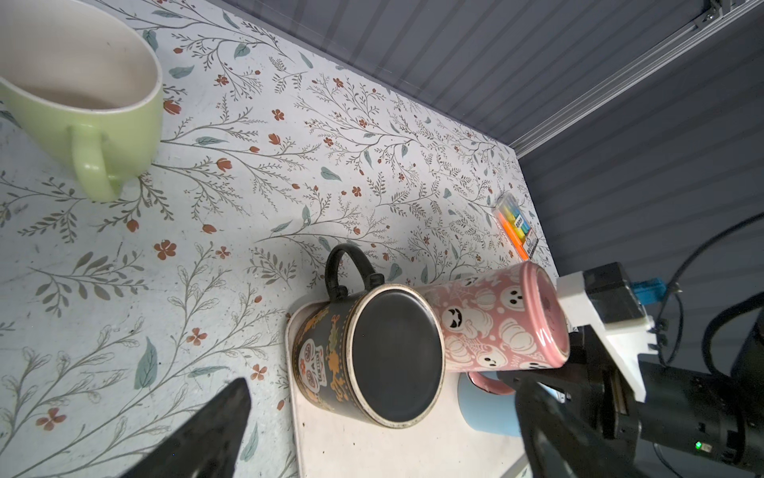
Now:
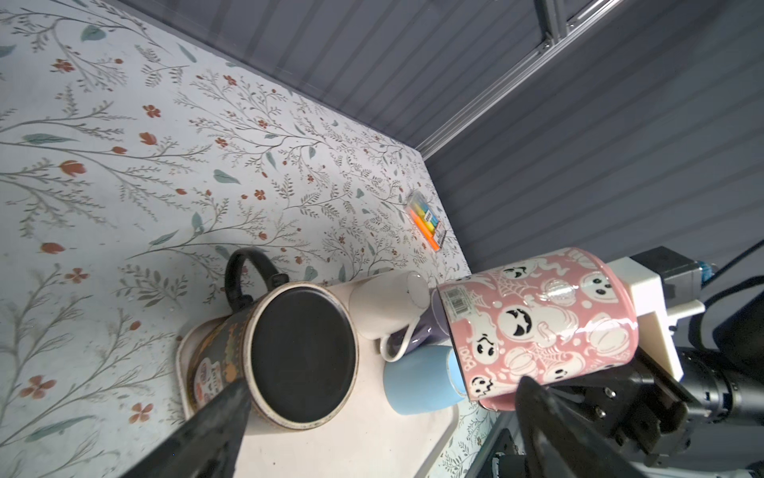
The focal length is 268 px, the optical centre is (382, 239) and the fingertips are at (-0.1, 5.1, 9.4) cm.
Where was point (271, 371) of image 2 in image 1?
[366, 367]
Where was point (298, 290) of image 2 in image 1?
[393, 292]
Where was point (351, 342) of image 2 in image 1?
[438, 351]
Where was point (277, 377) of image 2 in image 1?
[372, 373]
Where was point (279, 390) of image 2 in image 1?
[372, 387]
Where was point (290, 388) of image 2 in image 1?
[382, 386]
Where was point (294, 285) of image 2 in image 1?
[390, 287]
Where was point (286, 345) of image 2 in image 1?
[381, 344]
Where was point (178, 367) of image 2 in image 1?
[286, 340]
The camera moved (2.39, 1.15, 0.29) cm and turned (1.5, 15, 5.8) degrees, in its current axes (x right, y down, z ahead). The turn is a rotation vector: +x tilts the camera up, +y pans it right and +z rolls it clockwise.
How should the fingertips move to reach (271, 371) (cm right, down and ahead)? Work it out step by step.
Same point in image 1: (366, 367)
Lens distortion: small
With the camera's turn undone = (366, 367) rotated by (-1.5, -15, -5.8) degrees = (307, 387)
Disparity in x = 307 - 271 = 36 px
Pixels from centre = 307 - 382 = -75 px
Depth = (focal length * move right - pixels from centre * move ahead) / disparity = (268 * 2.39 - (-75) * 0.29) / 36 = (640.52 - (-21.75)) / 36 = 662.27 / 36 = 18.4 cm
Right of the camera ≈ -7.6 cm
Down from the camera ≈ 8.5 cm
Offset = (right, down, depth) - fingertips = (-7.6, 8.5, 18.4) - (-0.1, 5.1, 9.4) = (-7.5, 3.4, 9.0) cm
Would closing now pinch that exact spot? no
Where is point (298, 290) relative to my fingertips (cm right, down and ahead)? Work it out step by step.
Same point in image 1: (393, 292)
Lens distortion: small
With the camera's turn undone = (393, 292) rotated by (-1.5, -15, -5.8) degrees = (328, 303)
Disparity in x = 328 - 298 = 30 px
Pixels from centre = 328 - 382 = -54 px
Depth = (focal length * move right - pixels from centre * move ahead) / disparity = (268 * 2.39 - (-54) * 0.29) / 30 = (640.52 - (-15.66)) / 30 = 656.18 / 30 = 21.9 cm
Right of the camera ≈ -6.9 cm
Down from the camera ≈ 3.9 cm
Offset = (right, down, depth) - fingertips = (-6.9, 3.9, 21.9) - (-0.1, 5.1, 9.4) = (-6.8, -1.2, 12.5) cm
Would closing now pinch that exact spot? no
